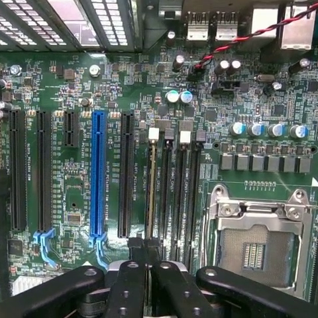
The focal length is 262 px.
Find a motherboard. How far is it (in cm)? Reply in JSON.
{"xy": [115, 86], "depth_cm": 18.4}
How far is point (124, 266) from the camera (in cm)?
10.6
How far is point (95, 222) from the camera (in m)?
0.187
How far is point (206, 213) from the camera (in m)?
0.184
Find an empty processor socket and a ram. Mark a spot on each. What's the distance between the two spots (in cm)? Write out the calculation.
Empty processor socket: at (258, 245), depth ≈ 18.6 cm
Ram: at (151, 192), depth ≈ 18.6 cm
Offset in the image plane ≈ 8.6 cm
Depth offset = 18.6 − 18.6 = 0.0 cm
Total distance = √(offset in the image plane² + depth offset²) = √(8.6² + 0.0²) = 8.6 cm
